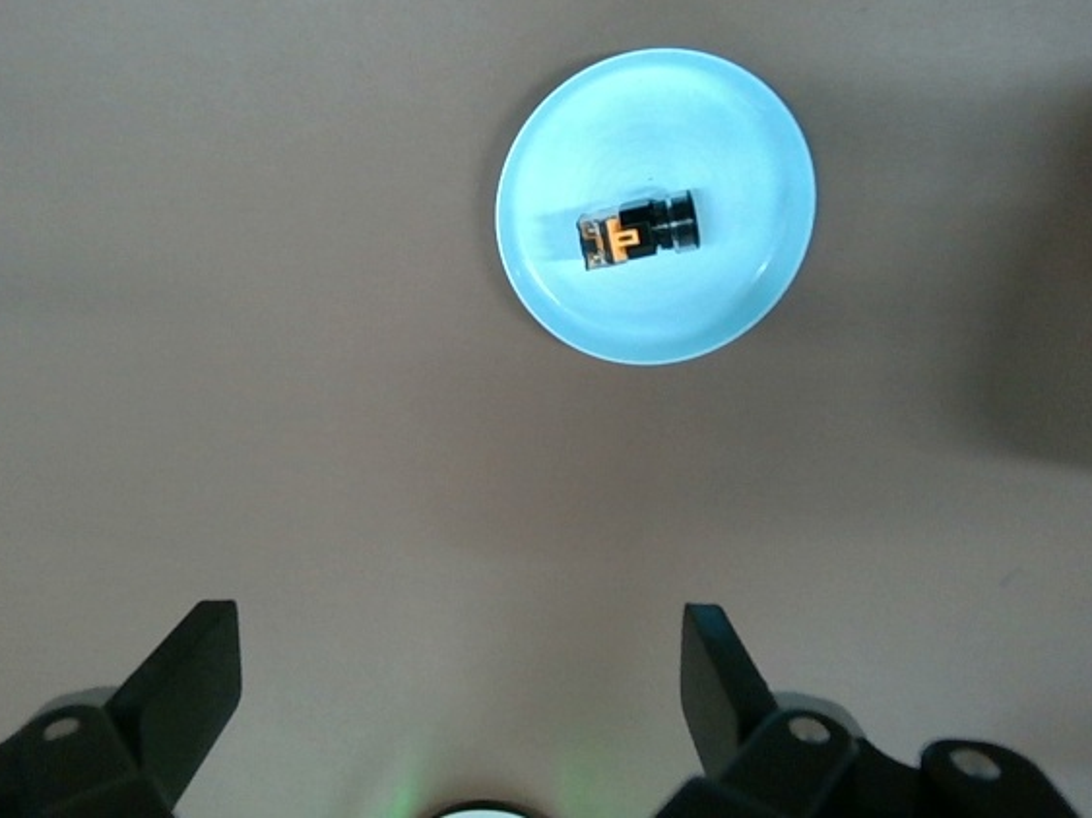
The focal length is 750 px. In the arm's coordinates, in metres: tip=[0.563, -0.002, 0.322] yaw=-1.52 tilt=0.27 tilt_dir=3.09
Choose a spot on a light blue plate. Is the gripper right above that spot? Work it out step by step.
Light blue plate: at (654, 121)
Spot straight below the gripper: (505, 274)
Gap right in the picture ≈ 0.089 m
Gap up in the picture ≈ 0.093 m
Picture right, in the arm's axes = (cos(yaw), sin(yaw)) = (cos(-1.52), sin(-1.52)) = (0.051, -0.999)
Picture up, in the arm's axes = (-sin(yaw), cos(yaw)) = (0.999, 0.051)
Move = gap right × picture right + gap up × picture up = 0.089 × (0.051, -0.999) + 0.093 × (0.999, 0.051) = (0.097, -0.084) m
Target = tip + move = (0.563, -0.002) + (0.097, -0.084) = (0.660, -0.086) m
Length of the move = √(0.097² + (-0.084)²) = 0.128 m
Lined up (within 0.02 m)? 0.128 ≥ 0.02, so no
